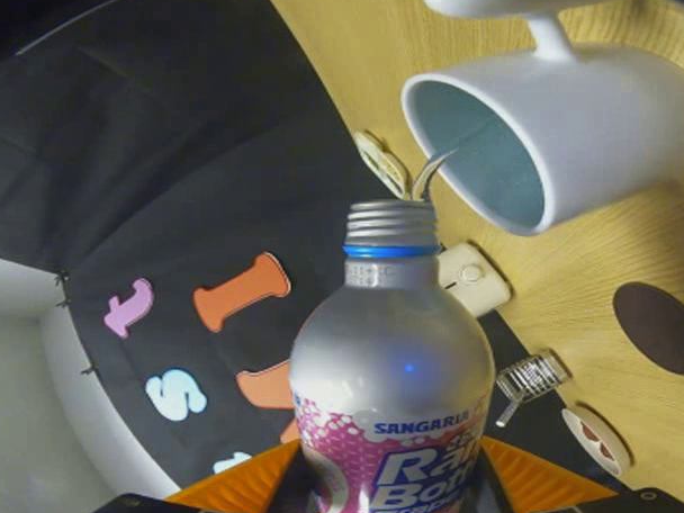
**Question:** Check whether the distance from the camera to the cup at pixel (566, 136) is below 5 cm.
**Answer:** No.

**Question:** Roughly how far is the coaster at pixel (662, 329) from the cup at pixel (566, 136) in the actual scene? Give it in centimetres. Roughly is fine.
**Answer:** About 22 cm.

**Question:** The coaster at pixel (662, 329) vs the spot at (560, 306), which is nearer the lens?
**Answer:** Closer: the coaster at pixel (662, 329)

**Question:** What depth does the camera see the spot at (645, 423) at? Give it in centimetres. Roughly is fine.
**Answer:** The spot at (645, 423) sits about 27 cm away.

